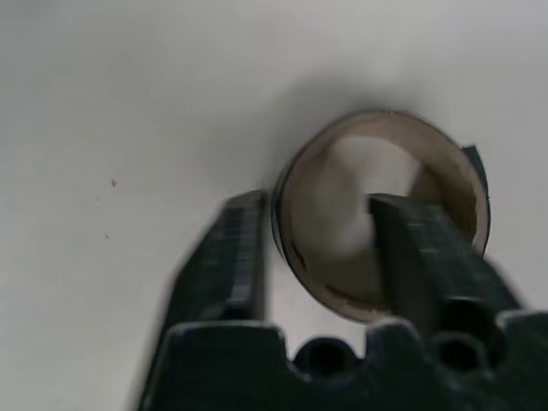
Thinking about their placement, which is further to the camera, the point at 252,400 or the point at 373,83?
the point at 373,83

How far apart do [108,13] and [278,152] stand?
5.2cm

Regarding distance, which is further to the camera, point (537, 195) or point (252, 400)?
point (537, 195)

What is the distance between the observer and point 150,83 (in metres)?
0.102

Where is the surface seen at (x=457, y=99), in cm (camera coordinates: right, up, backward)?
(4.8, 2.8, -11.0)

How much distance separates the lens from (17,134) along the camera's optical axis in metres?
0.100

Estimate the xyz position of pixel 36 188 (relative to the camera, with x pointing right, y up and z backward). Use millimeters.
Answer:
(-55, 4, -101)

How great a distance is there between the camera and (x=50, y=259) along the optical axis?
0.335 feet

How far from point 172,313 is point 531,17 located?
118 mm

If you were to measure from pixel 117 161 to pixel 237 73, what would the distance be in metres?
0.035

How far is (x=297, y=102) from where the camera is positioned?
0.346 ft

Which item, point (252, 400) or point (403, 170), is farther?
point (403, 170)

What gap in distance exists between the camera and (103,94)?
10.2cm

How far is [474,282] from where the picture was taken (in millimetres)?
70

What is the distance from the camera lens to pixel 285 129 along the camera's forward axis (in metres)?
0.105

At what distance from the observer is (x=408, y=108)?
108mm

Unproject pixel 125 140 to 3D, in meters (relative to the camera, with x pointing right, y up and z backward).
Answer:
(-0.035, 0.015, -0.102)

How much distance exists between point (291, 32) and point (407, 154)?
0.148ft

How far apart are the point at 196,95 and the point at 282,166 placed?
0.027 m

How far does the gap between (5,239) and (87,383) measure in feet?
0.127

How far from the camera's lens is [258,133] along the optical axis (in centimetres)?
10.4
